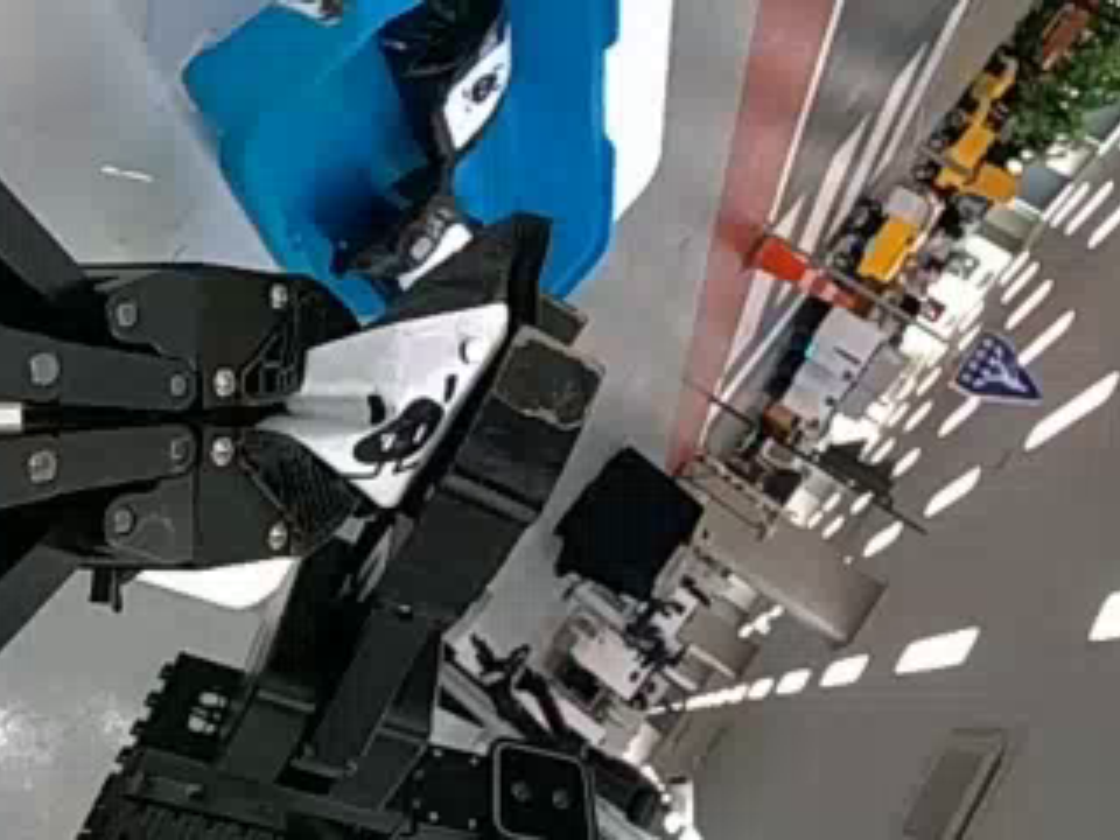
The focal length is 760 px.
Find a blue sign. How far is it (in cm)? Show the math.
Position in the image: (992, 376)
Edge pixels: (967, 356), (1042, 394)
Apparent size = sqrt((1042 - 967)^2 + (394 - 356)^2) = 84 px
Actual size: about 47.4 cm
Depth = focal length * actual size / apparent size = 760 * 47.4 / 84 = 428.9 cm
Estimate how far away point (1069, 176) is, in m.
9.062
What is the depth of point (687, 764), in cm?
811.7
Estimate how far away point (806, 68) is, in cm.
365.3
